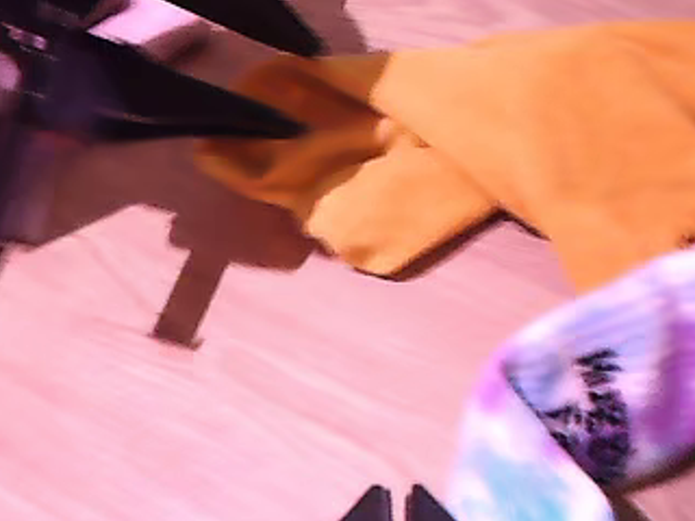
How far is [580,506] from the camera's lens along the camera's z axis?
0.243 meters

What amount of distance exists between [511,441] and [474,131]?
126mm

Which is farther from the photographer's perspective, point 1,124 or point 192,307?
point 192,307

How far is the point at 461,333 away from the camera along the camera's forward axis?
1.122 ft

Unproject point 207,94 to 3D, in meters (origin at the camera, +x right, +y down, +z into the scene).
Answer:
(-0.045, -0.054, 0.324)

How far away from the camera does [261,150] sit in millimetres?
370

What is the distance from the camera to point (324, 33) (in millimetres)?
430

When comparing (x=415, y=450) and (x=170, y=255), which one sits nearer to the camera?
(x=415, y=450)

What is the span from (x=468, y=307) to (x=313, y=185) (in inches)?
2.88

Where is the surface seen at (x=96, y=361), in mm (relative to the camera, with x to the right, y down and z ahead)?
(-92, 37, 364)

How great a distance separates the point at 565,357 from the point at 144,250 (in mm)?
188

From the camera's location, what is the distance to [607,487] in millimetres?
303

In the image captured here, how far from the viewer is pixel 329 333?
352mm

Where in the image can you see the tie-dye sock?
(607, 391)

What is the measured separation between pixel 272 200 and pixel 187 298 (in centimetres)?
4.9

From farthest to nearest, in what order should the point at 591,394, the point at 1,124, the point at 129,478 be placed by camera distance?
1. the point at 129,478
2. the point at 1,124
3. the point at 591,394

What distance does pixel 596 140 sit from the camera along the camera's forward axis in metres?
0.331

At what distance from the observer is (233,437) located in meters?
0.337
